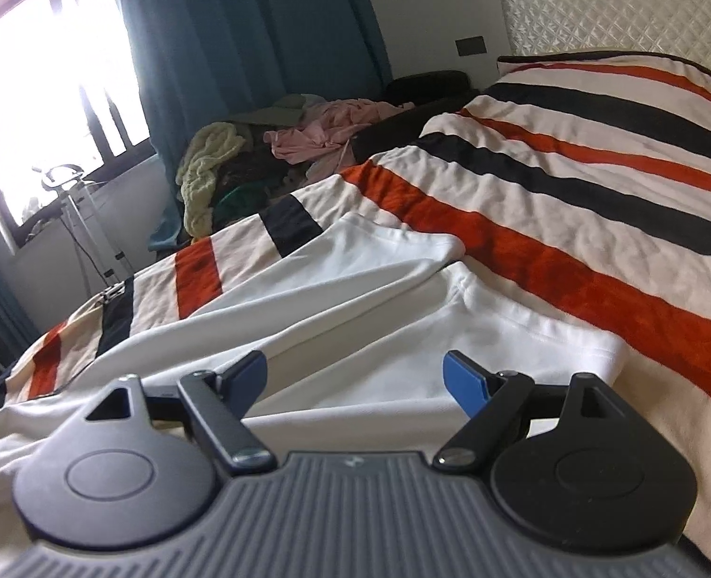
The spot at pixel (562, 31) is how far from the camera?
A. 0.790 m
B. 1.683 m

A

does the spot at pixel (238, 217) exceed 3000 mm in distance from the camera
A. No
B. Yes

A

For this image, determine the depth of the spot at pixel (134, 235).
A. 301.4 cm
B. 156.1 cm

B

